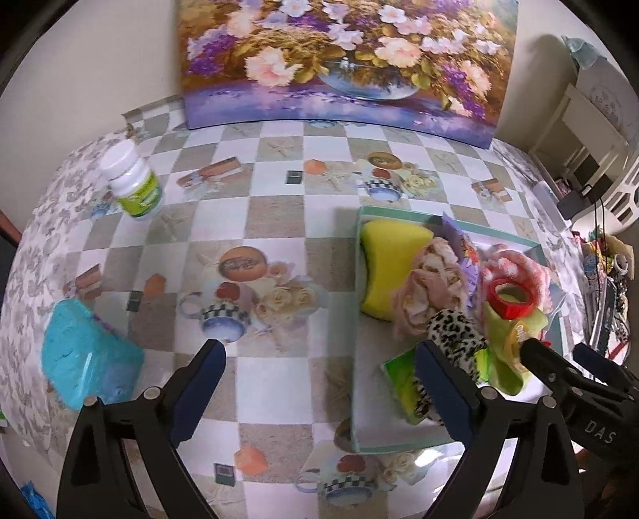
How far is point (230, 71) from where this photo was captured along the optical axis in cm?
26.9

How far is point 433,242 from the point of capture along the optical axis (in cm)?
20.9

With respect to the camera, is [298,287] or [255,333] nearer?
[255,333]

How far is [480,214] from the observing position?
11.72 inches

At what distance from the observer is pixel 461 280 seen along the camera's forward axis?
18.5cm

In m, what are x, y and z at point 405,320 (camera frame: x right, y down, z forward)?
(0.068, 0.036, 0.181)

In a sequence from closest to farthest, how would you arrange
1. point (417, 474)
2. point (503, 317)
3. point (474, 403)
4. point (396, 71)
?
point (474, 403), point (417, 474), point (503, 317), point (396, 71)

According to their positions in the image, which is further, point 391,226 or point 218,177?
point 218,177

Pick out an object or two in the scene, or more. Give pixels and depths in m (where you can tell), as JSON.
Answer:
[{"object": "white bottle", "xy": [133, 182], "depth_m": 0.201}, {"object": "blue cloth", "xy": [86, 359]}]

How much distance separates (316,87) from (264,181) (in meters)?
0.192

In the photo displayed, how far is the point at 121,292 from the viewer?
218mm

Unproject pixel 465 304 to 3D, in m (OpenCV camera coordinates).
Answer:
(0.122, 0.025, 0.177)

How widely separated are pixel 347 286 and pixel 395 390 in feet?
0.357

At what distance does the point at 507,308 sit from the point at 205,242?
1.079 ft

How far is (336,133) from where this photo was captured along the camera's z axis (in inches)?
13.35

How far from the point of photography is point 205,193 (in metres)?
0.279

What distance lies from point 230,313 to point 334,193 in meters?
0.183

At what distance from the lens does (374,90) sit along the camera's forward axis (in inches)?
12.25
